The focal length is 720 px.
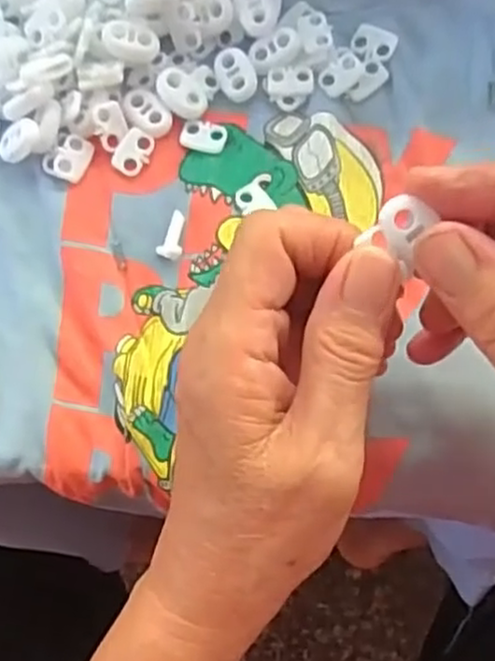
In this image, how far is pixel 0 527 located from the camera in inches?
12.53

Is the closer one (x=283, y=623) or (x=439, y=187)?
(x=439, y=187)

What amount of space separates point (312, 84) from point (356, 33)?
3.0 centimetres

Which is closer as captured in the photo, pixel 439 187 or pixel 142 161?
pixel 439 187

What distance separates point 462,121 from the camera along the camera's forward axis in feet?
0.979

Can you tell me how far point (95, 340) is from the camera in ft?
0.908

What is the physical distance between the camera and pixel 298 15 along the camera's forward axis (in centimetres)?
30.5

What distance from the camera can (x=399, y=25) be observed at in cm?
30.7

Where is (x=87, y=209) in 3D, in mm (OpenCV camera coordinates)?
(-64, -48, 291)

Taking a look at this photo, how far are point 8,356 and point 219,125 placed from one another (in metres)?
0.125

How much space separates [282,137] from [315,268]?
10.7cm

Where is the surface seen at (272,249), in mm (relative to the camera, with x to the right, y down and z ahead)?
(7, -23, 205)

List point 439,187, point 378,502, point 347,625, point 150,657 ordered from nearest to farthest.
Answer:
point 439,187 < point 150,657 < point 378,502 < point 347,625

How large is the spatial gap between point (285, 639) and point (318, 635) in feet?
0.120

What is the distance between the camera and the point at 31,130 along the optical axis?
28.7cm

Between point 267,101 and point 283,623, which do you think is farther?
point 283,623

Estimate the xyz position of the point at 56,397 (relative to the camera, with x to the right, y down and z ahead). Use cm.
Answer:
(-7.3, 2.6, 27.1)

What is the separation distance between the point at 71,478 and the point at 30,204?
0.363 ft

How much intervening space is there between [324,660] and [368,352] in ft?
2.109

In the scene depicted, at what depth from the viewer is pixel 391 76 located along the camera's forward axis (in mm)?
303

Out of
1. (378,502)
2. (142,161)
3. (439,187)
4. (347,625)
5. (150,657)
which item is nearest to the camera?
(439,187)

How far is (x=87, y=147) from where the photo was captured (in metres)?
0.296

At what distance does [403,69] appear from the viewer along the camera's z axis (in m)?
0.303
